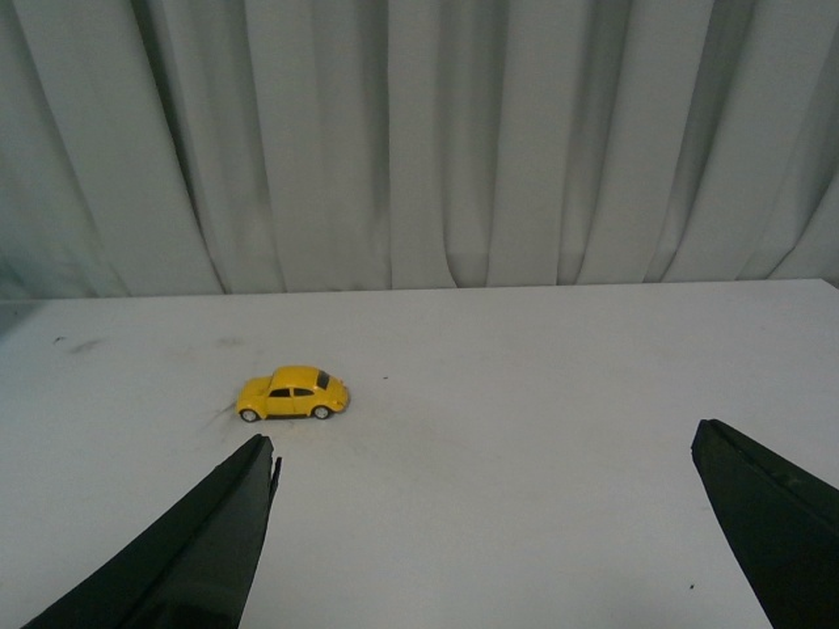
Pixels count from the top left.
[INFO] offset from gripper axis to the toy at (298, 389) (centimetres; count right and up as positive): [-11.5, -21.0]
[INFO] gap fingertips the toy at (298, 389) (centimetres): 37.4
